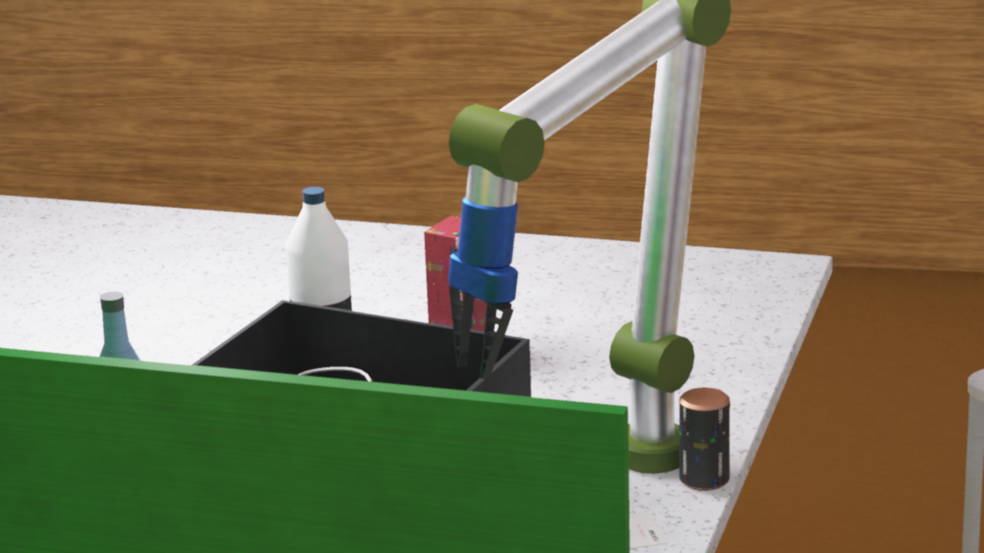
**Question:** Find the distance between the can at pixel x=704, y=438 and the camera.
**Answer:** 2.99 metres

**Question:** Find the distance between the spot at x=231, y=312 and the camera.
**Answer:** 3.64 metres

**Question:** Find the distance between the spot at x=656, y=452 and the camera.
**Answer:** 3.06 metres

